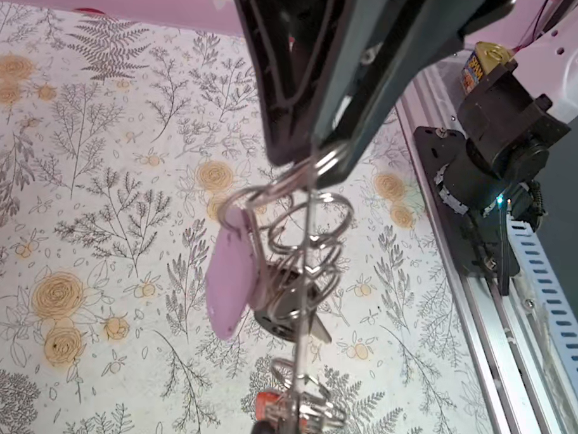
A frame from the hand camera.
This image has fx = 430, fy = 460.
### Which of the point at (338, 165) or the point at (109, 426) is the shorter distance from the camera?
The point at (338, 165)

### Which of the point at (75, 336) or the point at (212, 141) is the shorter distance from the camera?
The point at (75, 336)

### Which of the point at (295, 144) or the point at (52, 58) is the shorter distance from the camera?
The point at (295, 144)

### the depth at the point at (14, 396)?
30.7 cm

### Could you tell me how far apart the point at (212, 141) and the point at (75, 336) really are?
23.5 cm

